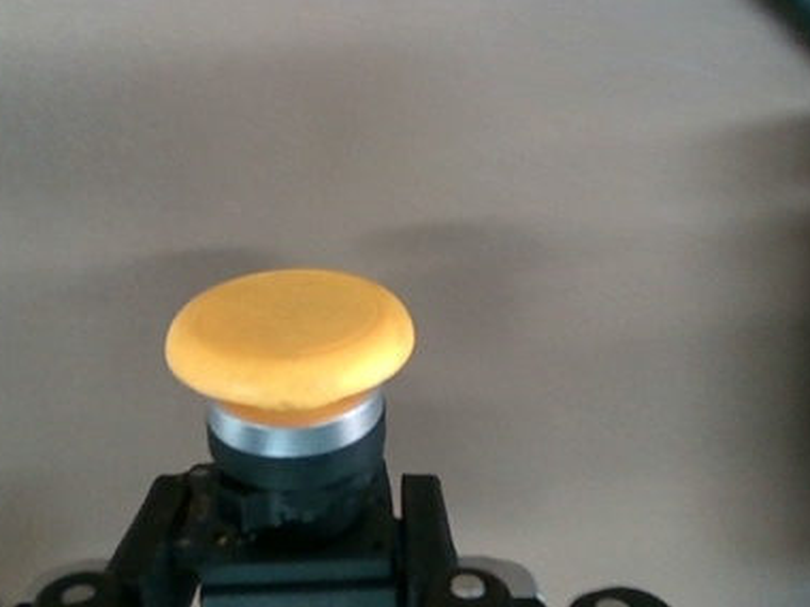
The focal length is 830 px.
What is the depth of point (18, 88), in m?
0.177
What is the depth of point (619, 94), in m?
0.176
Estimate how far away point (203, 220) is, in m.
0.185
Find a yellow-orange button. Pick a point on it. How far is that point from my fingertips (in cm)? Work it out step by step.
Where the fingertips would meet: at (298, 521), depth ≈ 16.4 cm
Yellow-orange button: at (288, 348), depth ≈ 13.1 cm
Ahead = object depth - fingertip depth = 13.1 - 16.4 = -3.3 cm
Right of the fingertips ≈ 0.1 cm
Down from the fingertips ≈ -4.0 cm
Total distance = √(ahead² + right² + down²) = √((-3.3)² + 0.1² + (-4.0)²) = 5.2 cm
